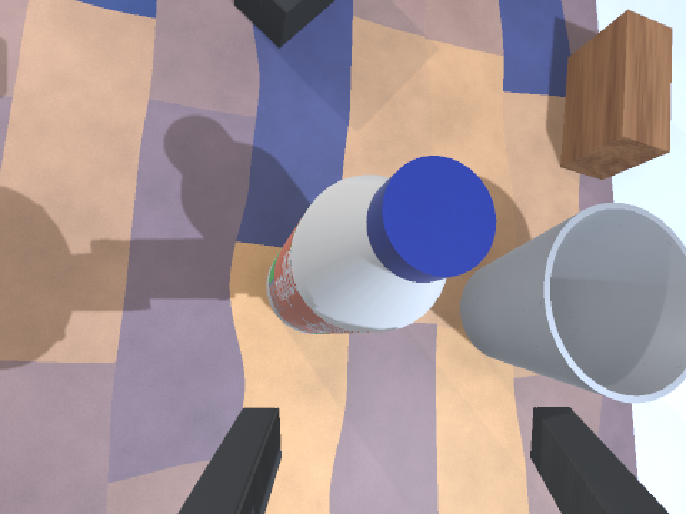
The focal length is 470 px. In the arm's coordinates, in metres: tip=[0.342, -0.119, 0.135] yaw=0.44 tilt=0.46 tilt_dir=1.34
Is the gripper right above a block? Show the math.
Block: at (618, 97)
Where the gripper would land: (314, 384)
Offset right in the image ≈ 0.179 m
Offset up in the image ≈ 0.172 m
Image right, in the arm's axes = (cos(yaw), sin(yaw)) = (cos(0.44), sin(0.44)) = (0.905, 0.426)
Image up, in the arm's axes = (-sin(yaw), cos(yaw)) = (-0.426, 0.905)
Move = offset right × image right + offset up × image up = 0.179 × (0.905, 0.426) + 0.172 × (-0.426, 0.905) = (0.089, 0.232) m
Goal = tip + move = (0.342, -0.119) + (0.089, 0.232) = (0.431, 0.113) m
Length of the move = √(0.089² + 0.232²) = 0.248 m
Lined up (within 0.02 m)? 0.248 ≥ 0.02, so no
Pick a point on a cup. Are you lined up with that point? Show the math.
Cup: at (598, 304)
Where the gripper would land: (314, 384)
Offset right in the image ≈ 0.156 m
Offset up in the image ≈ 0.044 m
Image right, in the arm's axes = (cos(yaw), sin(yaw)) = (cos(0.44), sin(0.44)) = (0.905, 0.426)
Image up, in the arm's axes = (-sin(yaw), cos(yaw)) = (-0.426, 0.905)
Move = offset right × image right + offset up × image up = 0.156 × (0.905, 0.426) + 0.044 × (-0.426, 0.905) = (0.122, 0.106) m
Goal = tip + move = (0.342, -0.119) + (0.122, 0.106) = (0.464, -0.013) m
Length of the move = √(0.122² + 0.106²) = 0.162 m
Lined up (within 0.02 m)? 0.162 ≥ 0.02, so no
